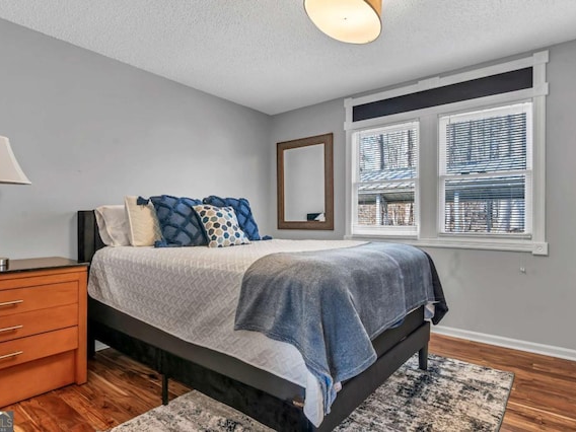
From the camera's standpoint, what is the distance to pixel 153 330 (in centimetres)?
207

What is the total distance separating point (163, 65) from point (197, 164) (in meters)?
1.03

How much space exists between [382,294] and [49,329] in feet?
6.46

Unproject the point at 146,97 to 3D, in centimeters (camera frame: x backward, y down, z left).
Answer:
(-328, -112, 135)

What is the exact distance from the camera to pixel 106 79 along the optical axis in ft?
9.76

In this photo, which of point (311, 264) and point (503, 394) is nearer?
point (311, 264)

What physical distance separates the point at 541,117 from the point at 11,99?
13.3 feet

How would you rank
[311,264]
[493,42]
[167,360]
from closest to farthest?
[311,264] → [167,360] → [493,42]

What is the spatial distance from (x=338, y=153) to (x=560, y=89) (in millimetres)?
2031

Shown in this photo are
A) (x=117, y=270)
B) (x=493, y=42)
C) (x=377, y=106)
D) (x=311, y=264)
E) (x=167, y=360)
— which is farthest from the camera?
(x=377, y=106)

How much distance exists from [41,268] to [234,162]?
2541mm

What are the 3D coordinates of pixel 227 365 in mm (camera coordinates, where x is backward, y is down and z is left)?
(-1675, 719, 292)

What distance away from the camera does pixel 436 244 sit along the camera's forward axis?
3429 mm

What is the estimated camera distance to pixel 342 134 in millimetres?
4078

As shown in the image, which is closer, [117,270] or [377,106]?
[117,270]

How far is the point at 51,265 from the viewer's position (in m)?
2.15

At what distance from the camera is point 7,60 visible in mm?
2413

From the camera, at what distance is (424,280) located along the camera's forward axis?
2357mm

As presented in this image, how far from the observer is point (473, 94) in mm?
3253

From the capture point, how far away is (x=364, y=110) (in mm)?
3917

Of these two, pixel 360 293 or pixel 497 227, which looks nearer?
pixel 360 293

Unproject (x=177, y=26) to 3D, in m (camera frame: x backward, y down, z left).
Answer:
(-2.50, -1.37, 0.80)

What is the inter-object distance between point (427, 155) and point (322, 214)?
1342 millimetres
